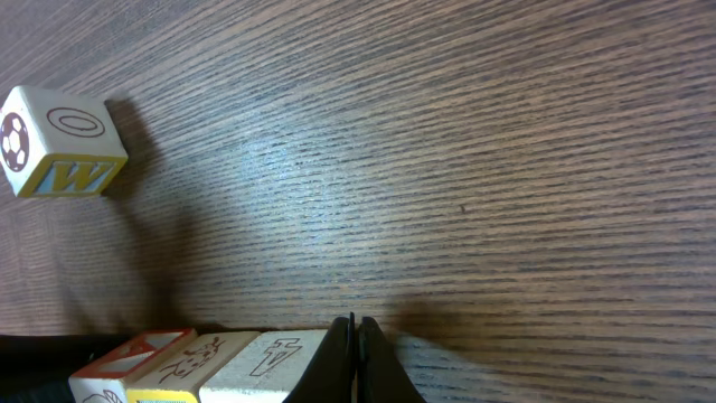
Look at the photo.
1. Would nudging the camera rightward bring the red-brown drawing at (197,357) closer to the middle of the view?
no
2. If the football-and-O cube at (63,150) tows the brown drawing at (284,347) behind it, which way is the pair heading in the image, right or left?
left
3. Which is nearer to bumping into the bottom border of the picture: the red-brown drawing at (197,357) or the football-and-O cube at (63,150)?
the red-brown drawing
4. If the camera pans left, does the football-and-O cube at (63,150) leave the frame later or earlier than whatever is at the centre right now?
later
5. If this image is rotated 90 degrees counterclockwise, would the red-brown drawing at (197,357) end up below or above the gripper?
below
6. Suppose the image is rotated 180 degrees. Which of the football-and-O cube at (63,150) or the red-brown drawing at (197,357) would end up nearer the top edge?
the red-brown drawing
